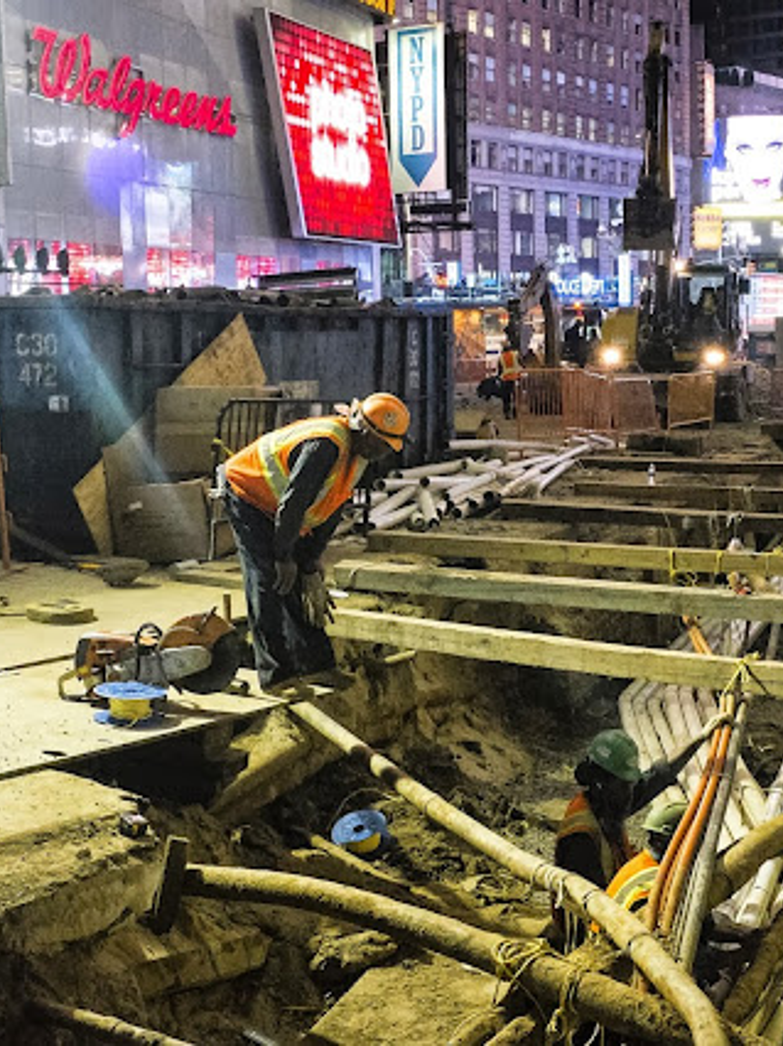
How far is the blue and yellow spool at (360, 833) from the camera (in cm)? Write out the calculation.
Endpoints: (330, 835), (390, 835)
Real size ≈ 34.8 cm
Size in pixels = 390 − 330 = 60 px
Focal length ≈ 1440 px
Depth = focal length × real size / size in pixels = 1440 × 34.8 / 60 = 835.2 cm
